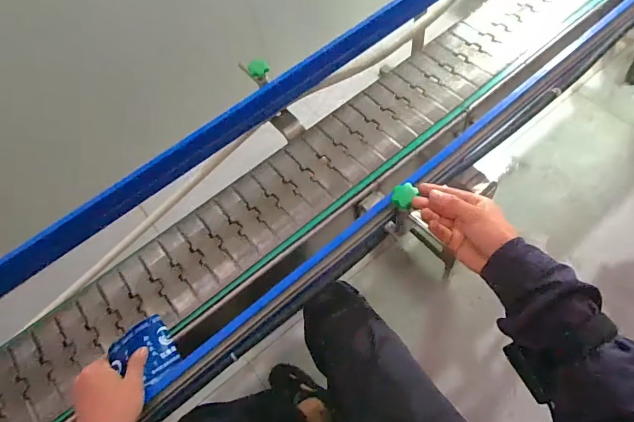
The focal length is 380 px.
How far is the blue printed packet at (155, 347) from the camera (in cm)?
50.7
